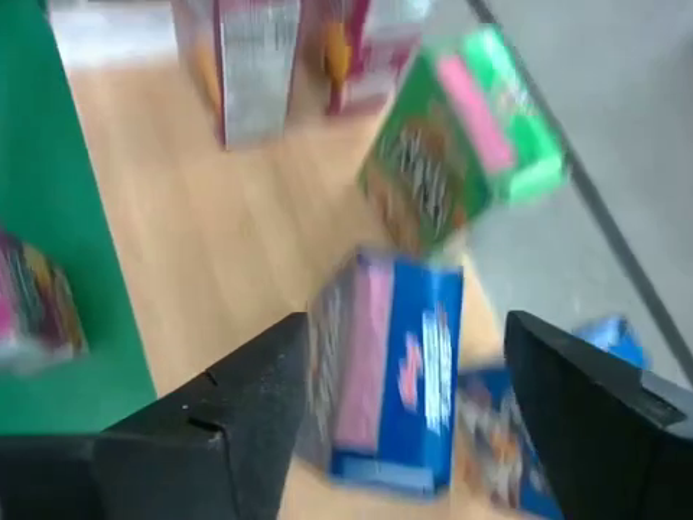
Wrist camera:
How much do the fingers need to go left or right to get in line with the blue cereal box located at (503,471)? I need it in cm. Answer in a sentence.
The horizontal offset in the image from the tool tip to the blue cereal box located at (503,471) is 4.8cm to the right.
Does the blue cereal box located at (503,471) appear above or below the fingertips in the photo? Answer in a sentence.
The blue cereal box located at (503,471) appears below the fingertips in the photo.
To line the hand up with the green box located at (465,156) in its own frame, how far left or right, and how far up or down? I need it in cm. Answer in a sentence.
To center the green box located at (465,156) on the tool axis, the gripper moves 2.6cm to the right and 2.7cm up.
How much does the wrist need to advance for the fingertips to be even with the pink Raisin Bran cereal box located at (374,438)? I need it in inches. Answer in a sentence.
The approach depth from the fingertips to the pink Raisin Bran cereal box located at (374,438) is about 0.7in.
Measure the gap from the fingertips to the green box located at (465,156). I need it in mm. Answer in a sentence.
The distance separating the green box located at (465,156) from the fingertips is 106mm.
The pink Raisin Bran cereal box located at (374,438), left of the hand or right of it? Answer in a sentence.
Measured against the claw, the pink Raisin Bran cereal box located at (374,438) lies left.
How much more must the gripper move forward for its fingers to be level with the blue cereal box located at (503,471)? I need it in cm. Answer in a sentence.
The remaining forward travel before the fingers are even with the blue cereal box located at (503,471) is 7.4cm.
